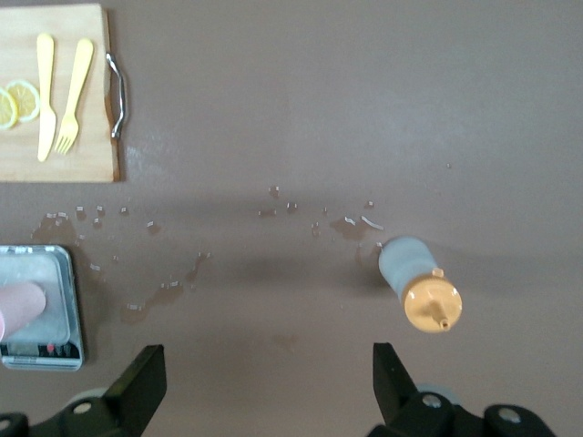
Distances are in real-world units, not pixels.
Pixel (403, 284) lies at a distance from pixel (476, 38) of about 324 mm.
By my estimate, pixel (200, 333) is 548 mm from the camera.
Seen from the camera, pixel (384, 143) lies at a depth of 469 mm.
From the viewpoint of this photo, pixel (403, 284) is 362 mm away.
